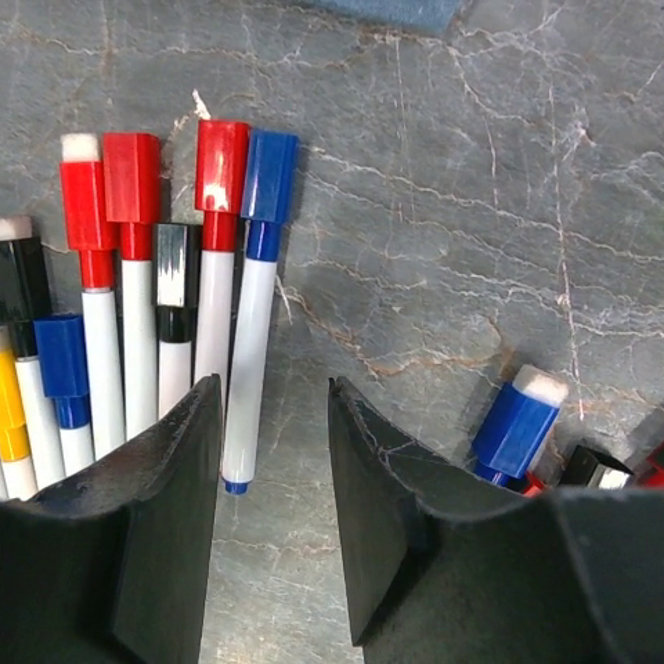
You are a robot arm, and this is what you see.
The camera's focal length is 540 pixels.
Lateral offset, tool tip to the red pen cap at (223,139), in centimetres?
left 1.3 centimetres
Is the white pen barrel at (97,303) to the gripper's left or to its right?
left
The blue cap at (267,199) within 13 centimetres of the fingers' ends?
yes
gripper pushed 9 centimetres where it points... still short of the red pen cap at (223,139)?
no
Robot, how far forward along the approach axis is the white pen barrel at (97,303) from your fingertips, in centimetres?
2.3 centimetres
